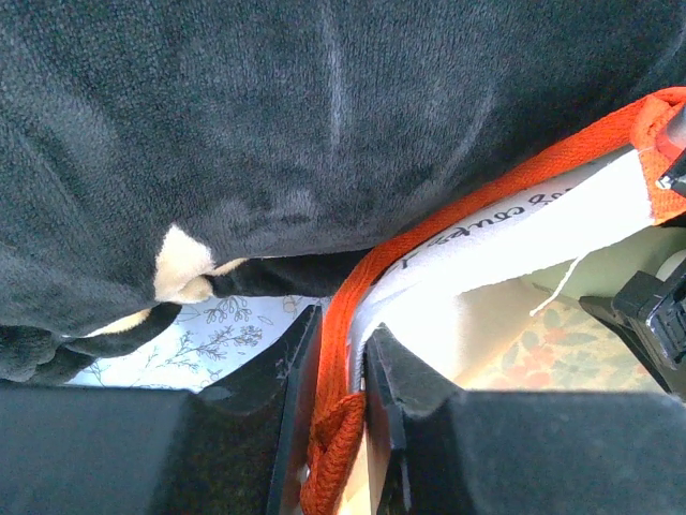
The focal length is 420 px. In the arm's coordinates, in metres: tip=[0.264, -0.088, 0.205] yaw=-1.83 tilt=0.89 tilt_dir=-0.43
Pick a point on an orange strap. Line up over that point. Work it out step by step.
Orange strap: pixel (323, 488)
Spot straight below the gripper: (301, 293)
Offset right in the picture ~ -0.013 m, after correcting for the viewing angle (in raw pixels, the point is right of the landing spot)
Offset up in the picture ~ -0.034 m
Picture right, in the arm's axes = (cos(yaw), sin(yaw)) = (cos(-1.83), sin(-1.83)) = (-0.256, -0.967)
Picture up, in the arm's axes = (-sin(yaw), cos(yaw)) = (0.967, -0.256)
Move = offset right * picture right + offset up * picture up = -0.013 * (-0.256, -0.967) + (-0.034) * (0.967, -0.256) = (-0.030, 0.021) m
Target = tip + move = (0.264, -0.088) + (-0.030, 0.021) = (0.234, -0.067) m
Length of the move = sqrt((-0.030)**2 + 0.021**2) = 0.037 m
Lined up before the move (within 0.02 m)? 0.037 >= 0.02, so no
